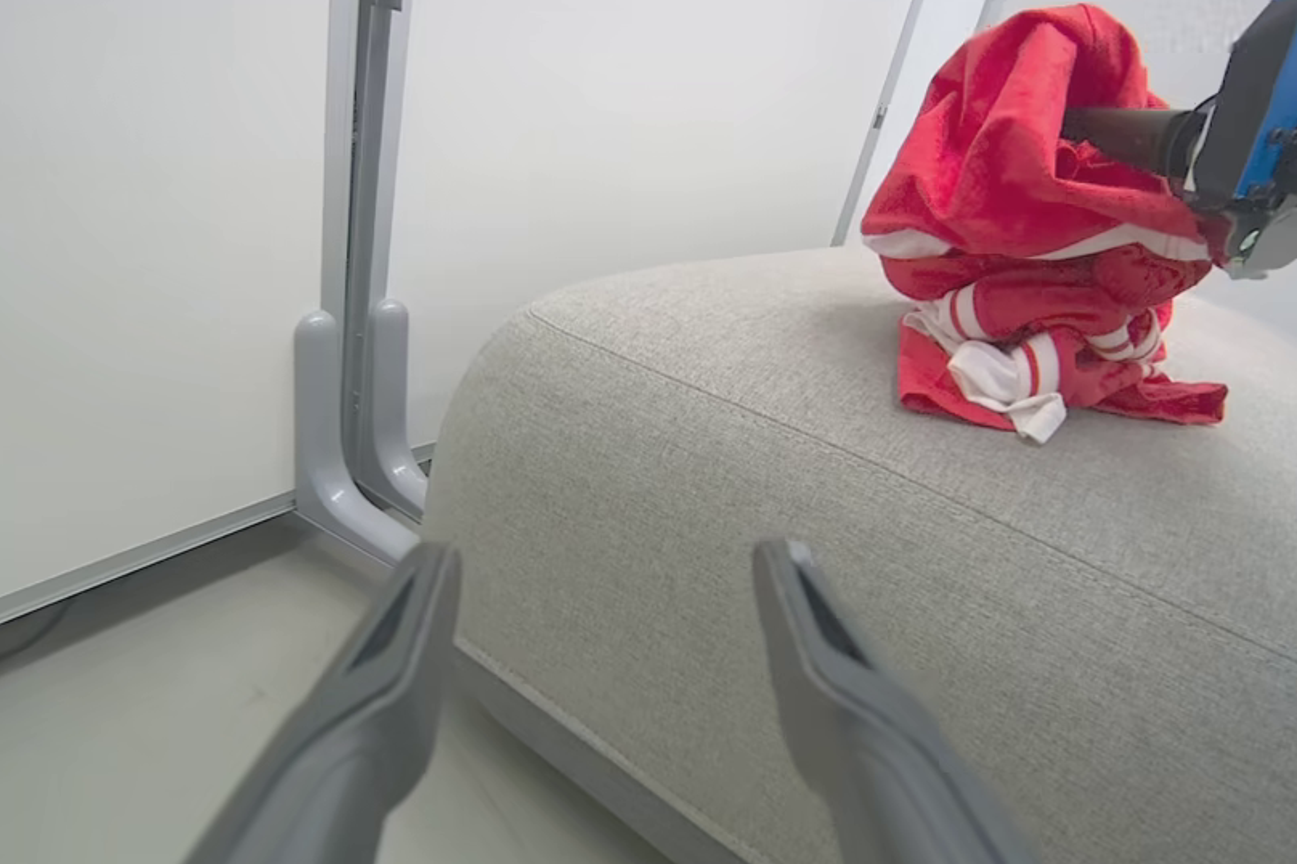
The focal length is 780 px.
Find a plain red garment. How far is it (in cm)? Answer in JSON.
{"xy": [1040, 241], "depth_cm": 33.6}
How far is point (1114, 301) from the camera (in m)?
0.351
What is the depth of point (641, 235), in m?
0.996
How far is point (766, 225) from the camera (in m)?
1.285
